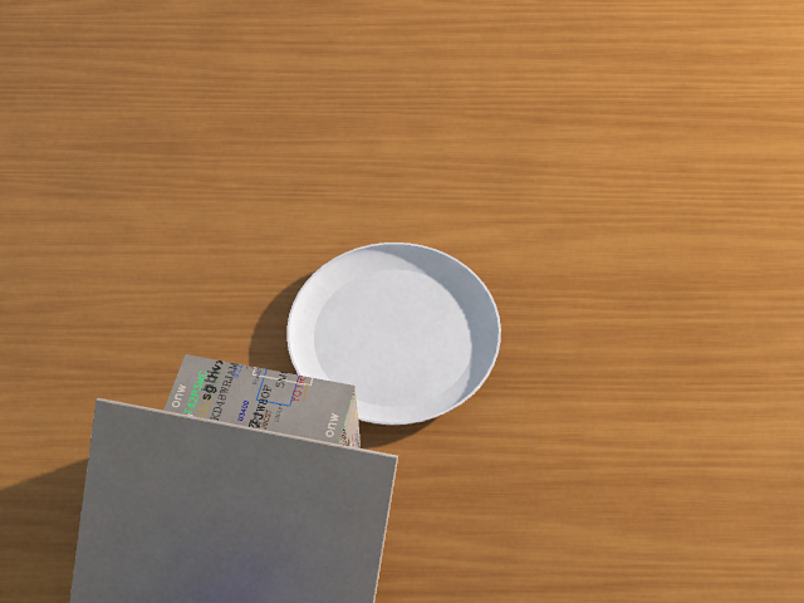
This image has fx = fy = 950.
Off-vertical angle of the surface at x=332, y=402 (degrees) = 90
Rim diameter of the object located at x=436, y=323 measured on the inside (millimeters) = 136
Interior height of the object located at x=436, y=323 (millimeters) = 9
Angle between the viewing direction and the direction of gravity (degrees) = 34
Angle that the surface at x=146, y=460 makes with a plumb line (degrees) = 51
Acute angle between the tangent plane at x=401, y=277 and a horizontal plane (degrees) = 0
